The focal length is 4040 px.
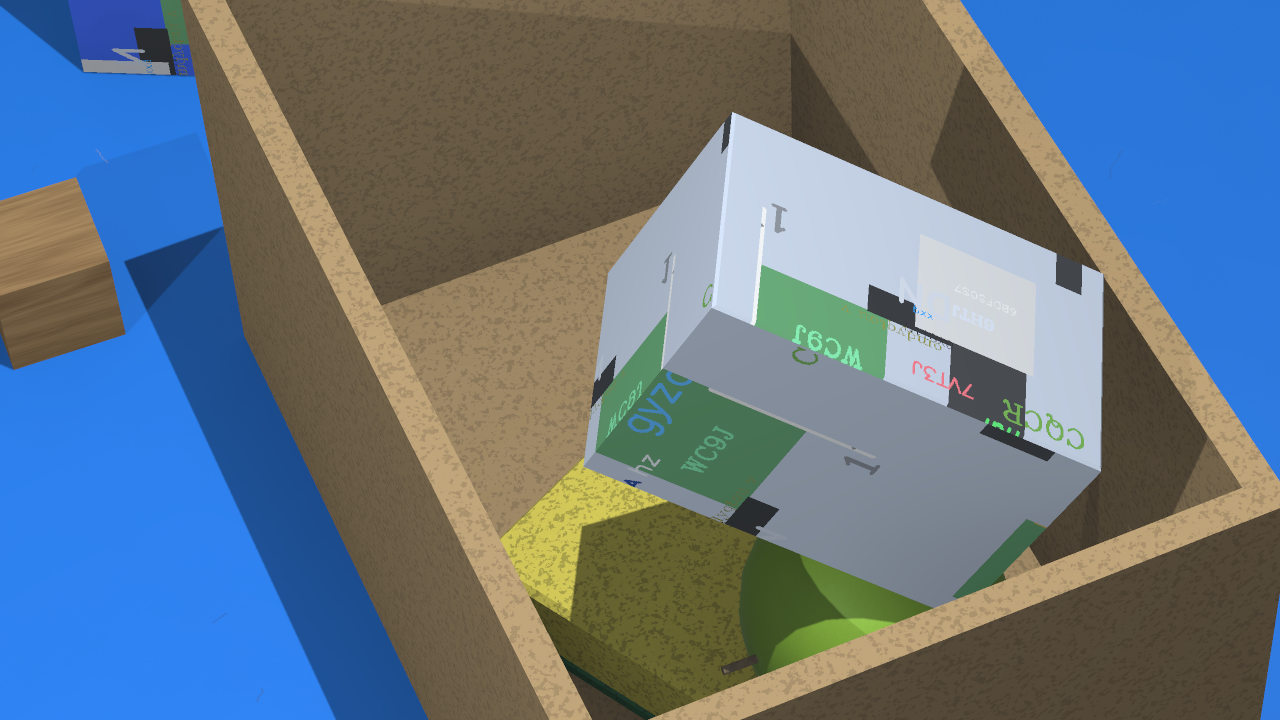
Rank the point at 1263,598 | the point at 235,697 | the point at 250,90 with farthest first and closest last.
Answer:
the point at 235,697
the point at 250,90
the point at 1263,598

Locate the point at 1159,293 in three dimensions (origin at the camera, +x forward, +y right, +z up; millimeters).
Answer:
(1301, 167, 21)

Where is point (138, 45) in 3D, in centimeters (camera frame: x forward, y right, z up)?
(136.3, -16.9, 10.6)

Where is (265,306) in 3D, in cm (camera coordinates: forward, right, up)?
(123.5, -11.4, 1.6)

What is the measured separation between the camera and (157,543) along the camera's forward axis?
125.7cm

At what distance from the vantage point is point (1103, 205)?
1.324 metres

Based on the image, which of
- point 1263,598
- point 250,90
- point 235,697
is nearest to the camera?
point 1263,598

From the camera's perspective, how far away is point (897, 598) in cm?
108.5

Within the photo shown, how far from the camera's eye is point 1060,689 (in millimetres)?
1065

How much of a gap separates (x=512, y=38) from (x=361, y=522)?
6.17 inches

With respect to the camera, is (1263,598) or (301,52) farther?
(301,52)

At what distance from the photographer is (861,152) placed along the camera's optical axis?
1.262m

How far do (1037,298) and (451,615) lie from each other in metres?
0.183

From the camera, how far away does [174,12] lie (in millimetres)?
1348

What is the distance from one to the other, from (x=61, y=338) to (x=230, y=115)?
0.162 meters

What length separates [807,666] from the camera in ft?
3.338

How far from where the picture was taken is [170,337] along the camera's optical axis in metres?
1.306

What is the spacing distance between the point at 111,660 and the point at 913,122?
29.3 centimetres

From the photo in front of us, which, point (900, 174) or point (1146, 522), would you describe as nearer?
point (1146, 522)

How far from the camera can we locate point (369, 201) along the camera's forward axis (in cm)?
126.5

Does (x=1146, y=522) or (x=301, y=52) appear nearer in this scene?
(x=1146, y=522)

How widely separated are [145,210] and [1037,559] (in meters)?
0.323

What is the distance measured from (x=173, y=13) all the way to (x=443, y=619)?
315 millimetres
